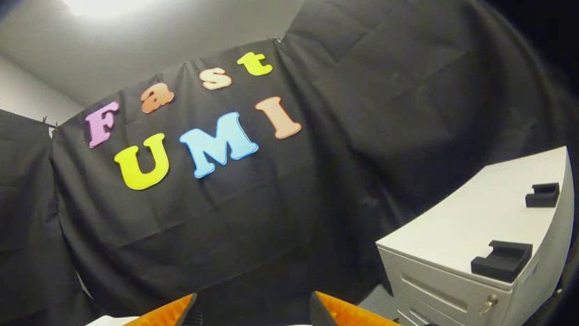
Q1. How far from the camera would you say pixel <214, 295> is, in centimetres?
A1. 88.7

Q2. From this vantage point, how far off is pixel <164, 199>, in centimetres?
A2. 98.8

Q3. Quick one: depth of pixel <110, 192>, in centimetres?
A3. 91.8

Q4. Report the depth value at pixel <125, 104>. [centimetres]
A4. 111.6

Q5. Please report the distance between the lens and pixel <222, 159>. [centimetres]
A5. 112.5

Q6. Range to pixel <198, 254>, in centimetres?
A6. 94.1

Q7. what depth is pixel <270, 213> at
[centimetres]
A7. 109.3

Q8. distance from pixel <198, 254> to pixel <214, 295>, in centimetres?
A8. 25.7

